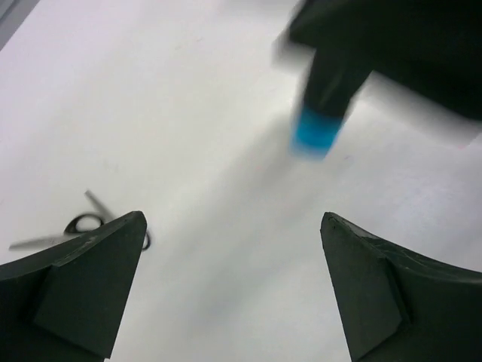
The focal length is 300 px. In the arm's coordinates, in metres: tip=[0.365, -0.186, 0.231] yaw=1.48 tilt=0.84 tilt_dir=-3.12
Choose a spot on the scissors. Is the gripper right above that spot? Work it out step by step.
Scissors: at (19, 245)
Where the gripper would land: (262, 188)
Error right in the image ~ -0.356 m
Error up in the image ~ -0.084 m
Image right, in the arm's axes = (cos(yaw), sin(yaw)) = (cos(1.48), sin(1.48)) = (0.091, 0.996)
Image up, in the arm's axes = (-sin(yaw), cos(yaw)) = (-0.996, 0.091)
Move = error right * image right + error up * image up = -0.356 * (0.091, 0.996) + (-0.084) * (-0.996, 0.091) = (0.051, -0.362) m
Goal = tip + move = (0.365, -0.186) + (0.051, -0.362) = (0.416, -0.548) m
Distance to move = sqrt(0.051**2 + (-0.362)**2) = 0.366 m
Lined up (within 0.02 m)? 0.366 >= 0.02, so no
